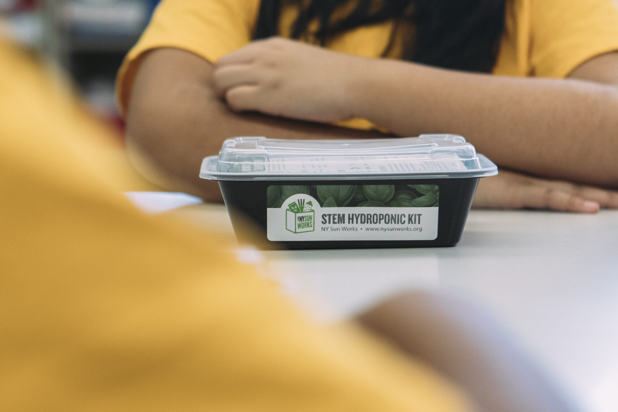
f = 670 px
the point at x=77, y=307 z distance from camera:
9.2 inches.
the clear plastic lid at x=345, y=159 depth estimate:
19.8 inches.
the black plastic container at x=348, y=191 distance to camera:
19.4 inches.
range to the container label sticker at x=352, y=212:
19.6 inches.
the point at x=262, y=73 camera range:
26.3 inches.
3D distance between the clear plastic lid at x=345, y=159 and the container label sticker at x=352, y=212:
1.6 inches.
